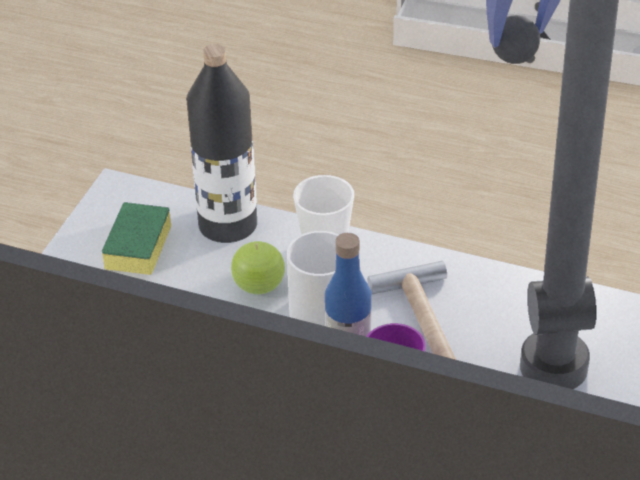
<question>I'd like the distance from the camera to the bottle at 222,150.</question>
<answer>It's roughly 2.12 m from the lens.</answer>
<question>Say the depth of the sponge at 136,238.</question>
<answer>I'd say 2.19 m.</answer>
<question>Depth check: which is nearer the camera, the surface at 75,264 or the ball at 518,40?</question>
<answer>The surface at 75,264 is nearer the lens.</answer>
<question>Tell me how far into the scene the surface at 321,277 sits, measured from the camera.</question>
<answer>2.03 m from the camera.</answer>
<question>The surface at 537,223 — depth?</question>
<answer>The depth is 3.61 m.</answer>
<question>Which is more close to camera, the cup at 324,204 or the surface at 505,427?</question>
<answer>The nearer one is the surface at 505,427.</answer>
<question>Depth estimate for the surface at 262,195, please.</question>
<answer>The surface at 262,195 sits about 3.70 m away.</answer>
